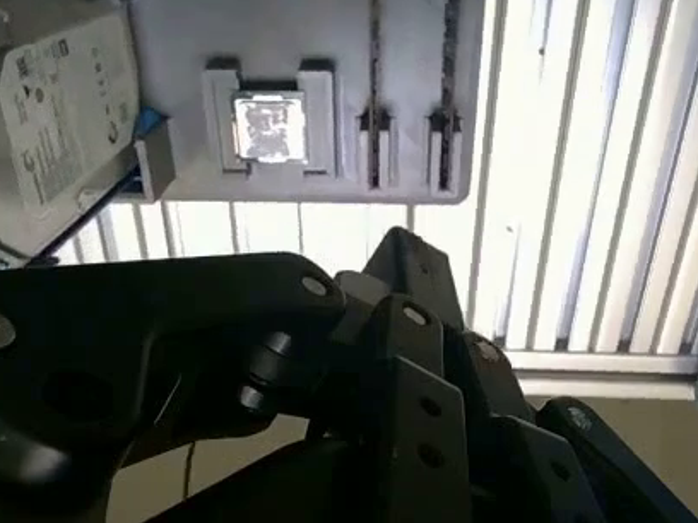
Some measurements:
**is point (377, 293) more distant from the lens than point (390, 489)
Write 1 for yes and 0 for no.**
1

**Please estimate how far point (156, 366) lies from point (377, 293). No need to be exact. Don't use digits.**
Two inches

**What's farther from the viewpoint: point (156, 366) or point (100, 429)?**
Point (156, 366)

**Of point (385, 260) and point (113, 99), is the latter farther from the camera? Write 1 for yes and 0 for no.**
1

